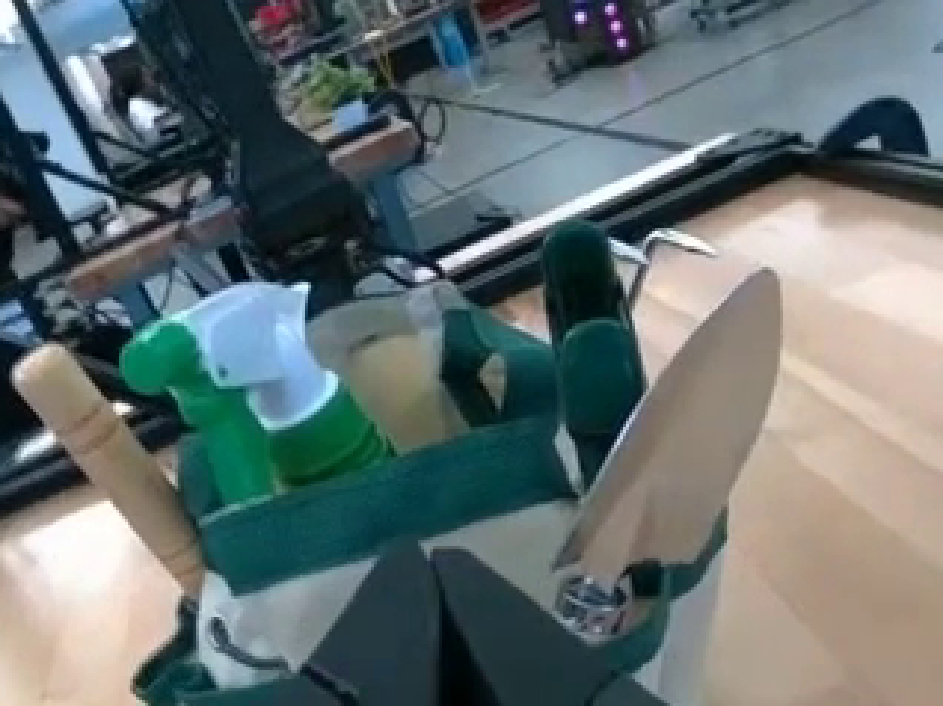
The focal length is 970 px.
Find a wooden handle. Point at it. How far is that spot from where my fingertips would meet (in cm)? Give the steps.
Where the fingertips would meet: at (439, 589), depth ≈ 10.9 cm
Wooden handle: at (57, 387), depth ≈ 25.5 cm
Forward = object depth − fingertip depth = 25.5 − 10.9 = 14.6 cm
Right of the fingertips ≈ -8.7 cm
Down from the fingertips ≈ -2.9 cm
Distance = √(forward² + right² + down²) = √(14.6² + (-8.7)² + (-2.9)²) = 17.2 cm
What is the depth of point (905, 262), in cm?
52.5
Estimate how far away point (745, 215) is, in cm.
69.0
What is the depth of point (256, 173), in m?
0.673
